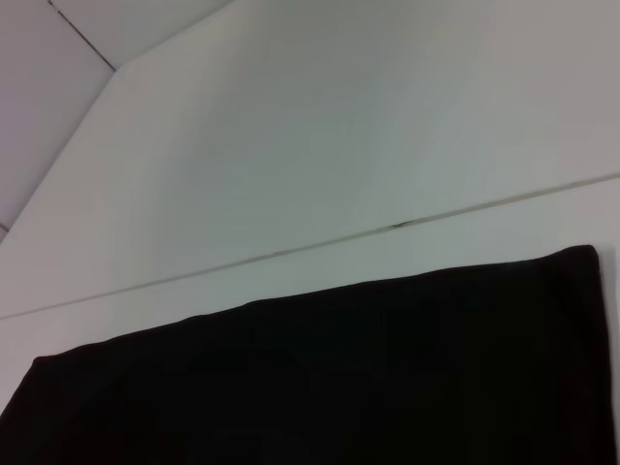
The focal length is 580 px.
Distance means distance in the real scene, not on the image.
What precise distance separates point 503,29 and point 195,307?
34.8cm

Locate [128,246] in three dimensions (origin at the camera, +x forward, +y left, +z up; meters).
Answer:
(0.637, 0.203, -0.013)

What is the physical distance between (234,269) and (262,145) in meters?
0.168

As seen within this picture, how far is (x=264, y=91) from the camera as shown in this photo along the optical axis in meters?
0.689

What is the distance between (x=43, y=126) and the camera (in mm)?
963

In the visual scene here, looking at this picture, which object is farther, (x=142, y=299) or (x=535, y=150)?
(x=142, y=299)

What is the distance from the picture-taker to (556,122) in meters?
0.393

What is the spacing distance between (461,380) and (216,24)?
0.781 meters

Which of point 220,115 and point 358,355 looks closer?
point 358,355

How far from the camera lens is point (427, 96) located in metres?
0.498

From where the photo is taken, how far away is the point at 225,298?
18.76 inches

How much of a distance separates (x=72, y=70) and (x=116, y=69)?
0.093 m

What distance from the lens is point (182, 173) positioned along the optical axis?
2.217 feet

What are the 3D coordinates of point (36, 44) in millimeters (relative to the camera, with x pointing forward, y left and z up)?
(964, 455, 310)

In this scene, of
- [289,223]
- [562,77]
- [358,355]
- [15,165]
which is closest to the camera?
[358,355]

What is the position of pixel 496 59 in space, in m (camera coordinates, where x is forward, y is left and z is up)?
(0.476, -0.145, 0.141)

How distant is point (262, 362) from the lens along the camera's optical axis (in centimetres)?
39.9

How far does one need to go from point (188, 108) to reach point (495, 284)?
57.0 cm

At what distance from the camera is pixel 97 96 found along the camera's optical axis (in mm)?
1059

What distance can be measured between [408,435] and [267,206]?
0.273 meters

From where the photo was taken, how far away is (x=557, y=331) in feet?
0.970

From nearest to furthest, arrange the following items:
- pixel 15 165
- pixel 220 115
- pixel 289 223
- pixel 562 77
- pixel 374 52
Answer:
pixel 562 77
pixel 289 223
pixel 374 52
pixel 220 115
pixel 15 165

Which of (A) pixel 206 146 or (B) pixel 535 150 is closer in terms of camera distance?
(B) pixel 535 150
